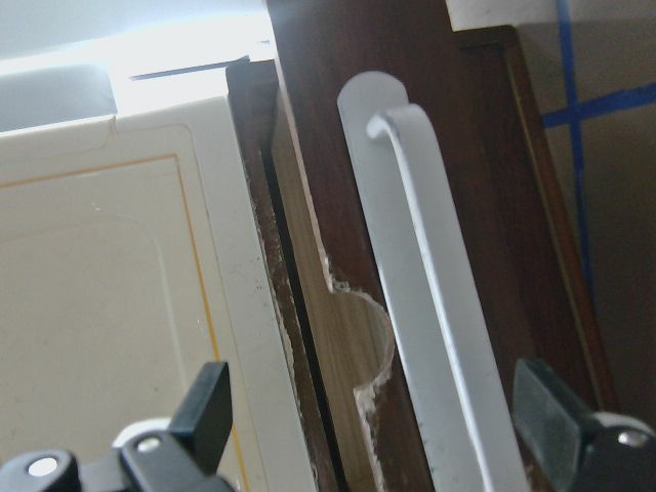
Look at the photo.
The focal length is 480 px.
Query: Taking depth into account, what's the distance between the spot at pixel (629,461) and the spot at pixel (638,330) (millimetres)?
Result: About 241 mm
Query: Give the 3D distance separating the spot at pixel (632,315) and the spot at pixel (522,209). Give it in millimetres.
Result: About 93 mm
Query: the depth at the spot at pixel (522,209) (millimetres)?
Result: About 326 mm
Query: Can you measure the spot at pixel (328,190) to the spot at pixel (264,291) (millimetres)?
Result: About 126 mm
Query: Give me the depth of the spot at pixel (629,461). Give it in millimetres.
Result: About 89 mm
